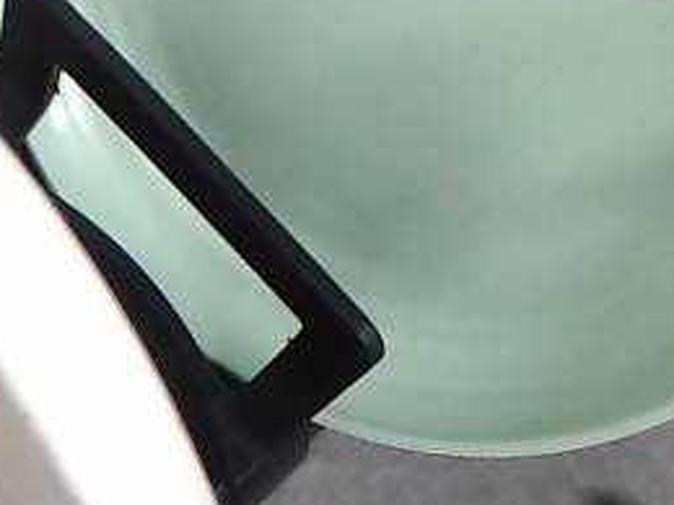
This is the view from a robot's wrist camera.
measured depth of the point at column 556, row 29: 0.23 meters.
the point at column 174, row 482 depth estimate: 0.11 meters.
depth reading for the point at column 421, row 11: 0.25 meters.
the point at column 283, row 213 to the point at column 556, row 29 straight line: 0.08 meters.
